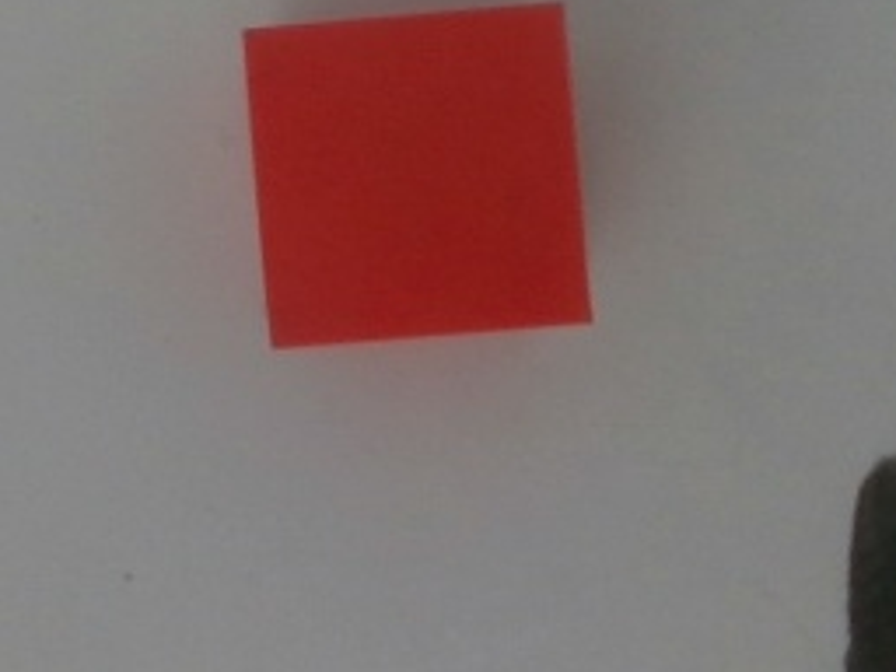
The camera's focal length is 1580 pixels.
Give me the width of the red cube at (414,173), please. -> The real width of the red cube at (414,173) is roughly 49 mm.
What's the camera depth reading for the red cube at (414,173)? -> The distance from the camera to the red cube at (414,173) comes out to 239 mm.
